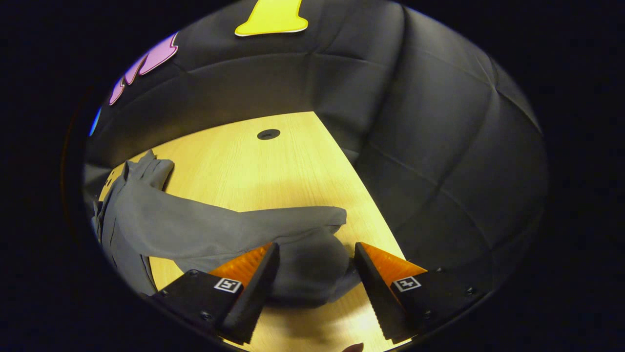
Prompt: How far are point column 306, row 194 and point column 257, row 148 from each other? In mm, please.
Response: 160

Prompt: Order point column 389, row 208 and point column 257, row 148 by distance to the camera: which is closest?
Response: point column 257, row 148

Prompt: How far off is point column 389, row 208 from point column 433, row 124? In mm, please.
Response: 321

